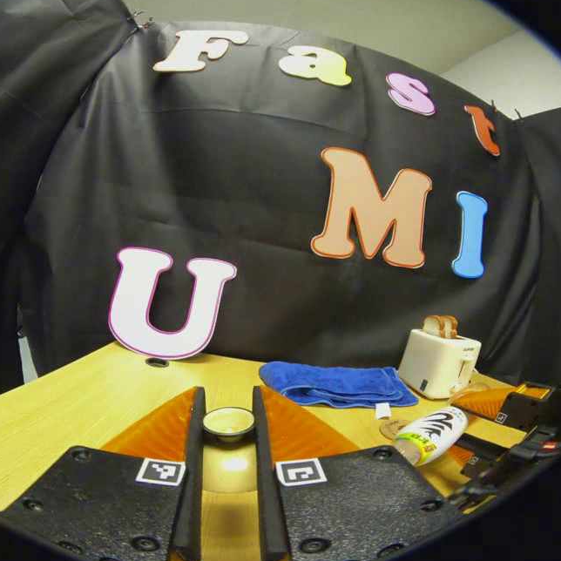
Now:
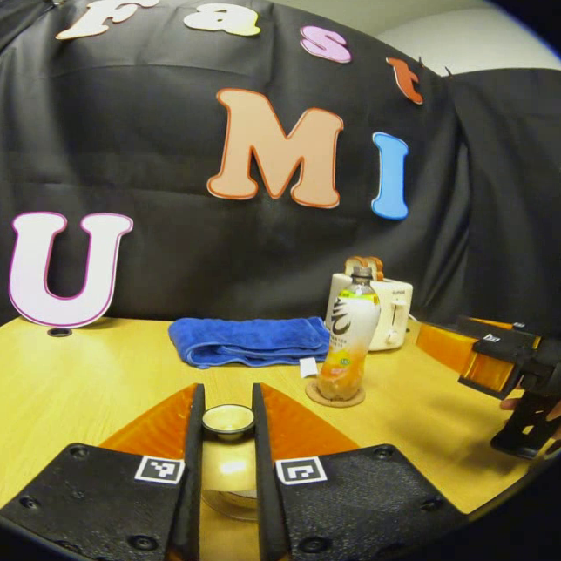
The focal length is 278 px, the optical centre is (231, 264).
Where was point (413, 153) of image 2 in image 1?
[491, 211]
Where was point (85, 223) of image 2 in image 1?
[191, 265]
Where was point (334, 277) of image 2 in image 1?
[413, 332]
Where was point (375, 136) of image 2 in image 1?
[458, 195]
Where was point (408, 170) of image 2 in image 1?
[486, 229]
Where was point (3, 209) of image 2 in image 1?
[111, 241]
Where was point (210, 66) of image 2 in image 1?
[312, 120]
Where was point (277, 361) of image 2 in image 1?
[357, 404]
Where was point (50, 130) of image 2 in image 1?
[158, 170]
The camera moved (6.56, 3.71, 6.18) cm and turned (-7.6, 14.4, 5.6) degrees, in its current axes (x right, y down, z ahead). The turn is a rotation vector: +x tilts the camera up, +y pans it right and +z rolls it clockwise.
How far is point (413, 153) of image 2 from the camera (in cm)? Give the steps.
In image 1: (491, 211)
Lens distortion: too large to triangulate
Depth ≈ 65.3 cm
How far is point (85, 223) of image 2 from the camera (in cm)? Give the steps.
In image 1: (191, 265)
Lens distortion: too large to triangulate
Depth ≈ 55.6 cm
